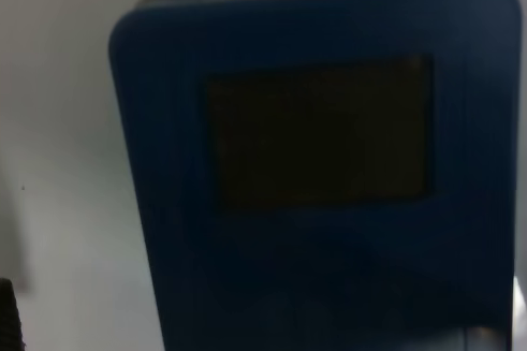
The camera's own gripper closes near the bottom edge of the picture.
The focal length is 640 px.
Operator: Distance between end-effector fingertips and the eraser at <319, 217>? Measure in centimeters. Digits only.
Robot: 3.5
